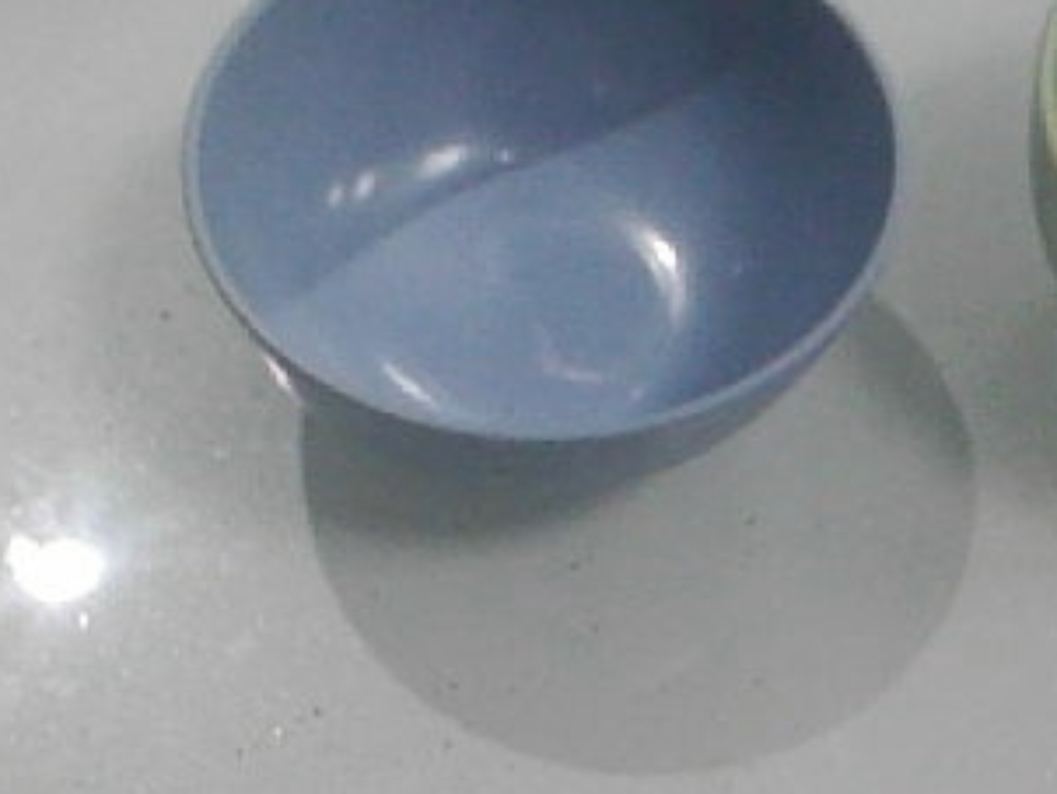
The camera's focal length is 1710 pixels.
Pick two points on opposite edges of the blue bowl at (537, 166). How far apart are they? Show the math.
Actual span: about 13.1 cm
Edge pixels: (187, 167), (894, 167)
Apparent span = 894 - 187 = 707 px
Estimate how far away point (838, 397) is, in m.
0.358
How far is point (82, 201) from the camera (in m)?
0.393
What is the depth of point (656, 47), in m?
0.365
